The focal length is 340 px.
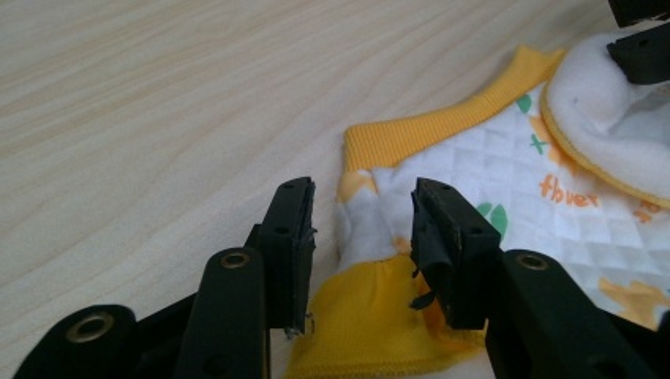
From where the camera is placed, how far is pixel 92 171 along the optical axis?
13.1 cm

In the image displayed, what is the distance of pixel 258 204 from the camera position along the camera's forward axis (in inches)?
5.20

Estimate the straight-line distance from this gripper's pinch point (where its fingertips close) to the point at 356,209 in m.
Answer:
0.005

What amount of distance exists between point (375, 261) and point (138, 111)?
0.118 metres

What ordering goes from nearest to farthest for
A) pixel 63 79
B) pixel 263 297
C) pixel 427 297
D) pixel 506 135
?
pixel 263 297, pixel 427 297, pixel 506 135, pixel 63 79

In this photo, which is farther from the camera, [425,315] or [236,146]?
[236,146]

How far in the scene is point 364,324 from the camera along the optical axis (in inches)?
3.68

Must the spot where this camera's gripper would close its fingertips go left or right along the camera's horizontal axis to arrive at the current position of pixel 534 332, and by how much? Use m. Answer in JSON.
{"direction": "right", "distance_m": 0.020}

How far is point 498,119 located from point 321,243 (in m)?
0.082

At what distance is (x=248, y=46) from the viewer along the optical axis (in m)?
0.162

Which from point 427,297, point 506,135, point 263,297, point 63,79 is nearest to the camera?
point 263,297

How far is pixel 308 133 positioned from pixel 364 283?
0.238ft

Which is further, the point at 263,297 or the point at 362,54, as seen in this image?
the point at 362,54

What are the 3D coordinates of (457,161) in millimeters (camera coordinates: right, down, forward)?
(44, -10, 121)

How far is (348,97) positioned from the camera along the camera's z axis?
15.6cm

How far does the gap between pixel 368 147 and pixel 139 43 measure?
0.119 metres

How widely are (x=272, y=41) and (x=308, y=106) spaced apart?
41mm

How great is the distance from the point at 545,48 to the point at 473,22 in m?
0.040

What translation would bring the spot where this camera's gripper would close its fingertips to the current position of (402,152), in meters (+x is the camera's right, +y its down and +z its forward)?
(0.015, -0.020, 0.015)

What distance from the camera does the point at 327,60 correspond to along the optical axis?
16.3 centimetres

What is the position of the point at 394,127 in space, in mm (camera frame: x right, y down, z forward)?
(24, -24, 135)

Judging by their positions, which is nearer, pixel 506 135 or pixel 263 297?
pixel 263 297

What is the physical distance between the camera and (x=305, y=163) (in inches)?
5.53

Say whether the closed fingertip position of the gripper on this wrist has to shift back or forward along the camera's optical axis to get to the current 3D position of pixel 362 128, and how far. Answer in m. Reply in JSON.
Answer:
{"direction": "forward", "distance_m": 0.023}

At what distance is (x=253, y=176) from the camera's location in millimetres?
137

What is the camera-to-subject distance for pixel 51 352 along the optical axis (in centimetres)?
5.0

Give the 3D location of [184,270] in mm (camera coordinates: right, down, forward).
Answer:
(-53, 29, 120)
